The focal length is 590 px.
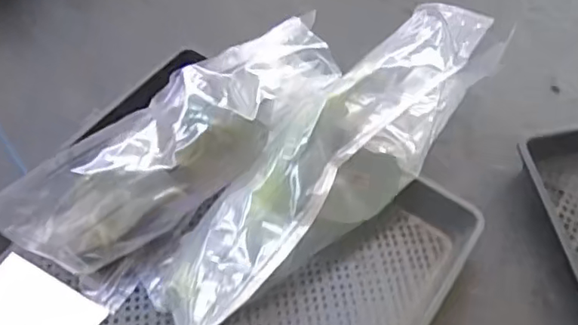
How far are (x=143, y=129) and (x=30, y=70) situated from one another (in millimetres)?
272

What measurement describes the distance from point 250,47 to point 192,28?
0.709 ft

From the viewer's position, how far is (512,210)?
0.670 m

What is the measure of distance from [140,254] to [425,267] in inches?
11.89

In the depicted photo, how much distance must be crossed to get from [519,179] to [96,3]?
23.30 inches

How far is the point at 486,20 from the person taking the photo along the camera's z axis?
1.932 ft

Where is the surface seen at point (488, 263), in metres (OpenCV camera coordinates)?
(0.220, 0.111, 0.639)

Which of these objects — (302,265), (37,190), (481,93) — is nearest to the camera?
(37,190)

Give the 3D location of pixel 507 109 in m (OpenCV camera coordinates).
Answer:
(0.276, -0.066, 0.736)

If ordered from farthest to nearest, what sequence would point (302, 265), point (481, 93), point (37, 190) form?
point (481, 93)
point (302, 265)
point (37, 190)

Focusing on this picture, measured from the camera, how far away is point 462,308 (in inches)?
24.52

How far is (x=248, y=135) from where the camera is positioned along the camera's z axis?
584 mm

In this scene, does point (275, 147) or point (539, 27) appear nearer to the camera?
point (275, 147)

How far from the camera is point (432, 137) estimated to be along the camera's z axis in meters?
0.671

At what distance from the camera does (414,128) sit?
0.668 metres

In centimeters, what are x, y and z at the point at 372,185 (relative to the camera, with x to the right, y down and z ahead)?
(9.0, 2.5, 62.7)

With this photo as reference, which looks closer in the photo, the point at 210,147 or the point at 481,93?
the point at 210,147

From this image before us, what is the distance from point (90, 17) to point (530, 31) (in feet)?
1.958

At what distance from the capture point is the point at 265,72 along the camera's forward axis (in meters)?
0.606

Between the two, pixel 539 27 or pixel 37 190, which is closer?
pixel 37 190

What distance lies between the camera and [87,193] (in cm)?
58.0

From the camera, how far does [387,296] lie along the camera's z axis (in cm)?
59.7

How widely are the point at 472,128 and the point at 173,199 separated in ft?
1.240
